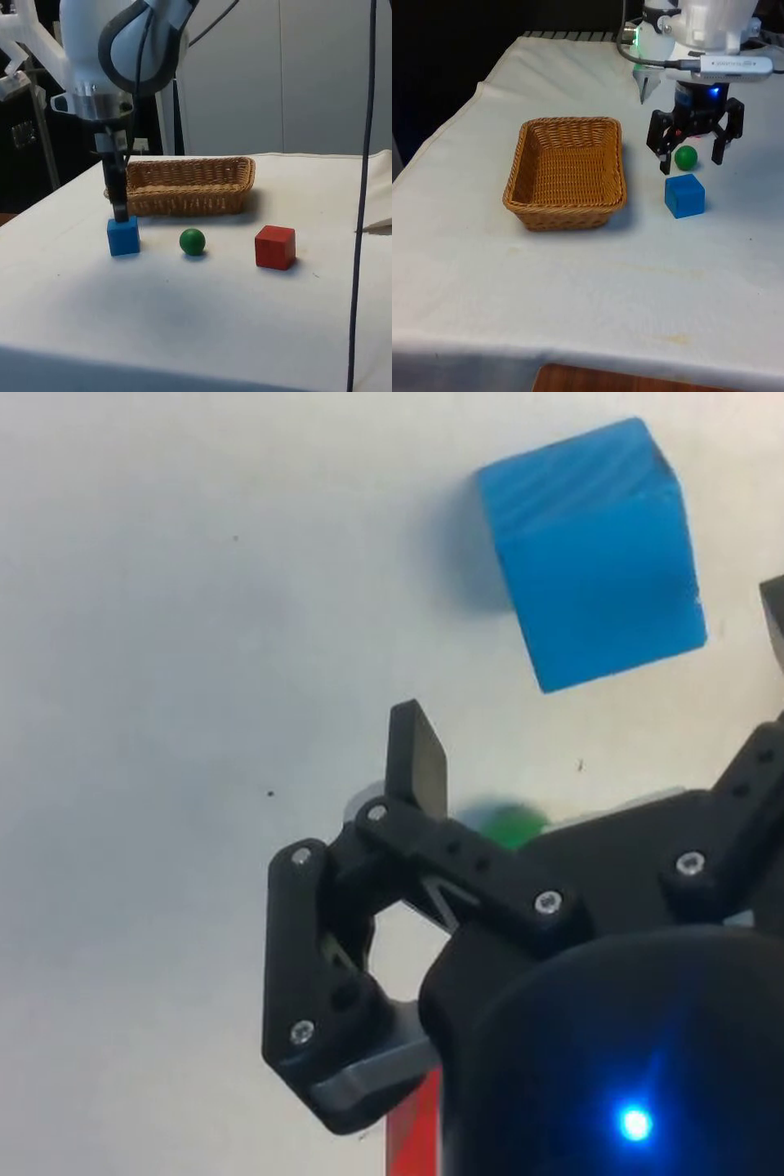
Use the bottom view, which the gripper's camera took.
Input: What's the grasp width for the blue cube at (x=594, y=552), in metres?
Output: 0.049 metres
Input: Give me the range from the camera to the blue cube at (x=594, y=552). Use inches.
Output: 10.2 inches
